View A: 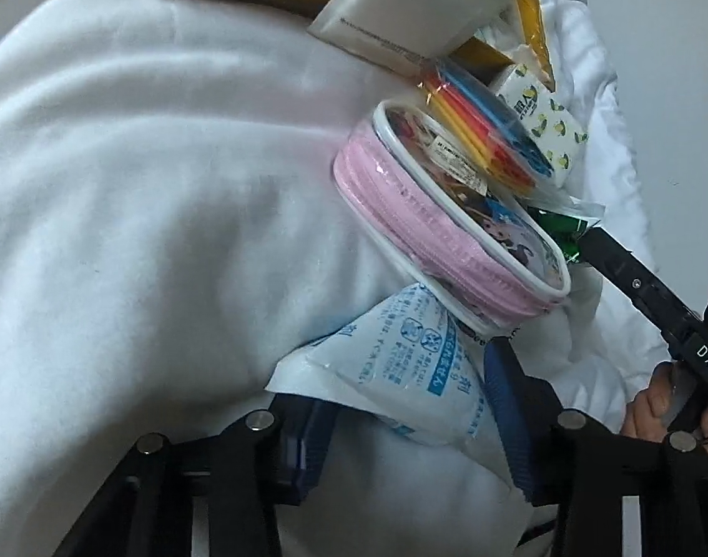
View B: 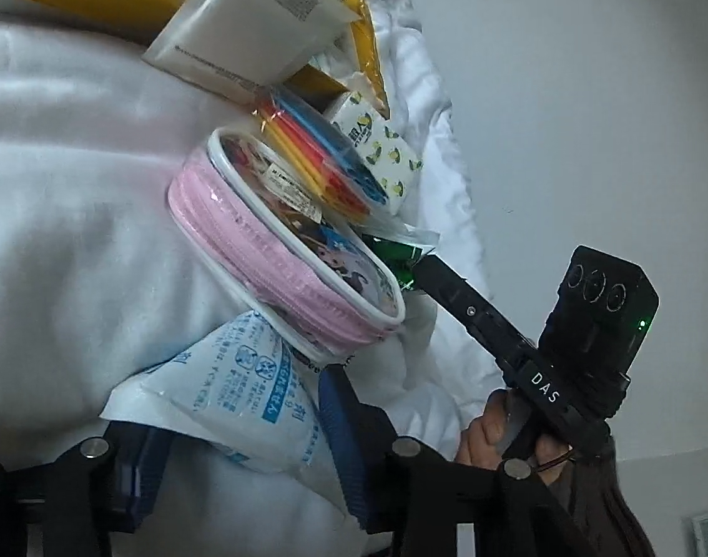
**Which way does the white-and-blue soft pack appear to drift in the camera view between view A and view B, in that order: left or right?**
left

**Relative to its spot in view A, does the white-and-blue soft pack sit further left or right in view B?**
left

